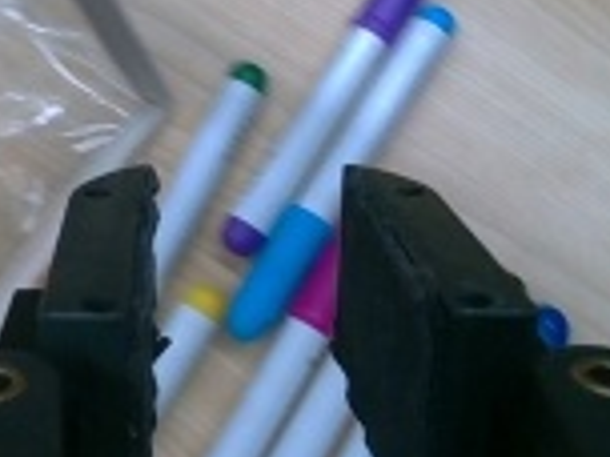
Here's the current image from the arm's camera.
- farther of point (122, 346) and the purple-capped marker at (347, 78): the purple-capped marker at (347, 78)
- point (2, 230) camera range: 0.29 meters
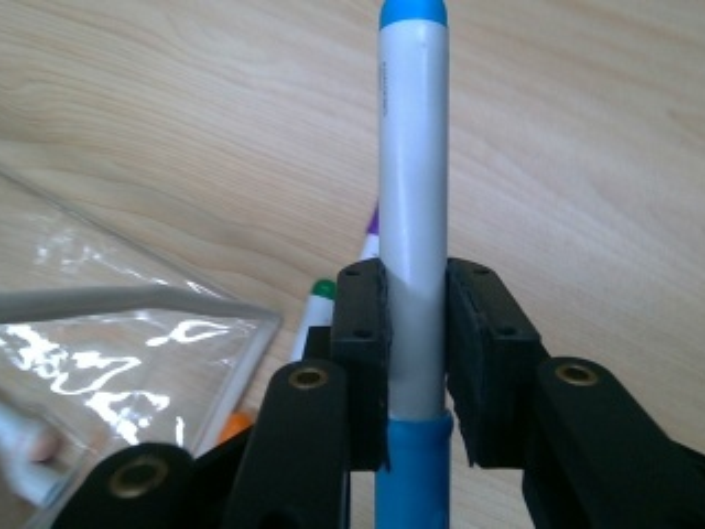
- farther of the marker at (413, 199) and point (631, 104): point (631, 104)
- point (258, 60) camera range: 0.28 meters
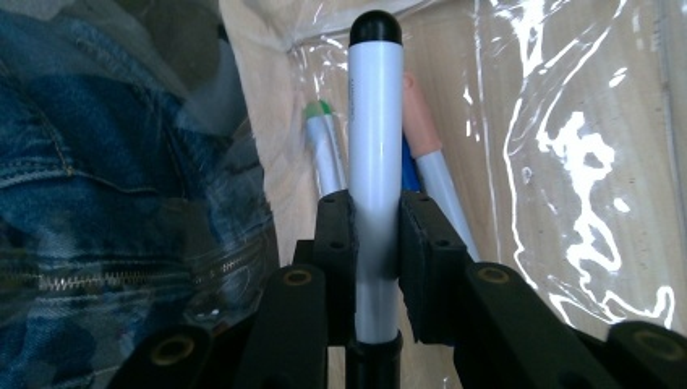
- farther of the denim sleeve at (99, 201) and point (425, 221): the denim sleeve at (99, 201)
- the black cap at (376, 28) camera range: 0.09 meters
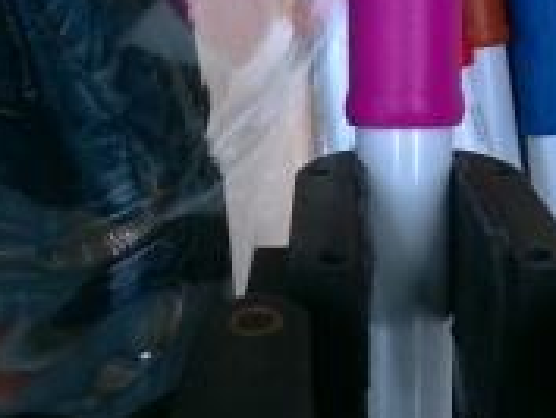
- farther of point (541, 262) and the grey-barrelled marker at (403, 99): the grey-barrelled marker at (403, 99)
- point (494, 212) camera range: 0.09 meters
